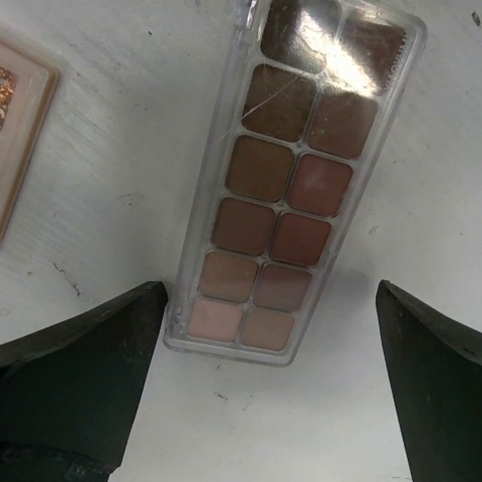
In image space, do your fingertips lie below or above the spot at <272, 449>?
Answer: above
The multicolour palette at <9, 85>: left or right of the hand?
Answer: left
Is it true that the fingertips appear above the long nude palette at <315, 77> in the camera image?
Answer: no
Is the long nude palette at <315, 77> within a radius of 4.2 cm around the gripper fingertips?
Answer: no
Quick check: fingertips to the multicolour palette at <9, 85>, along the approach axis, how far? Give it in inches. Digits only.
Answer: 0.9
